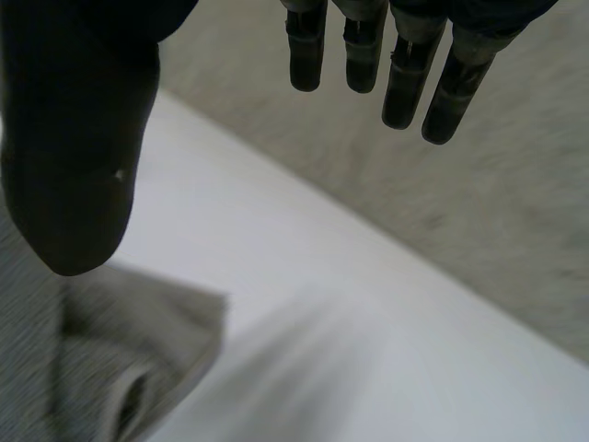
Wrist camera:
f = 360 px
Estimate how far from the lens the point at (578, 110) is. In inches, please. Reply in plain English.
About 19.8 inches from the camera.
quick q: the point at (522, 332) under 32 inches from the cam?
Yes.
Range to the point at (496, 351), in inches? Reply in plain English.
Maybe 18.5 inches.
Quick one: depth of the point at (348, 161), in inches? Reply in plain English.
Close to 27.2 inches.
Estimate the distance from the camera to the point at (287, 301). In inches, please. Reply in plain English.
15.0 inches.
Work out how far the point at (536, 309) is from the camera's viewpoint. In inches, please. Reply in plain English.
Maybe 22.6 inches.
